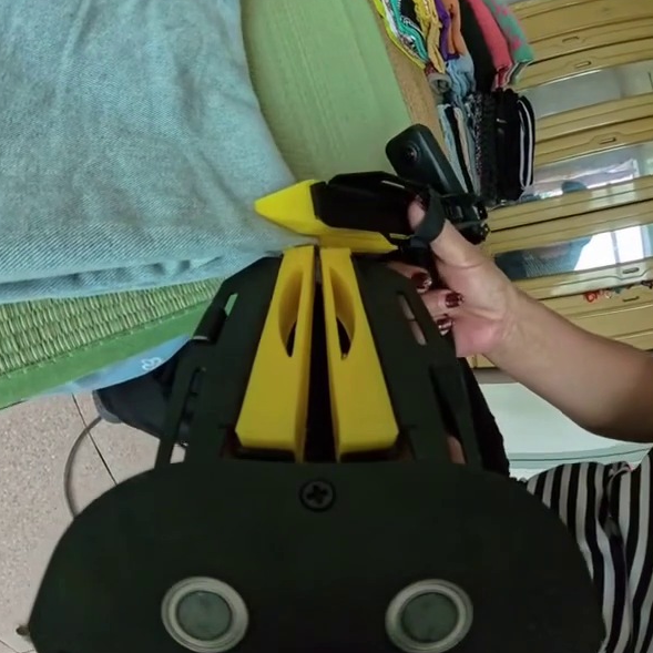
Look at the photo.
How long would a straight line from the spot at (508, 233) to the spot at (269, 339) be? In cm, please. 117.0cm
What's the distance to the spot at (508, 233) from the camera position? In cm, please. 98.7cm
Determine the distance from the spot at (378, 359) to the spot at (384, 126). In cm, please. 38.0cm
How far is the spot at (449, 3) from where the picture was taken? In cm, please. 37.4cm
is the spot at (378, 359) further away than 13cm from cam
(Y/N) N
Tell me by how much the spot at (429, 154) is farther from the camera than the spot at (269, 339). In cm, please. 11.2cm
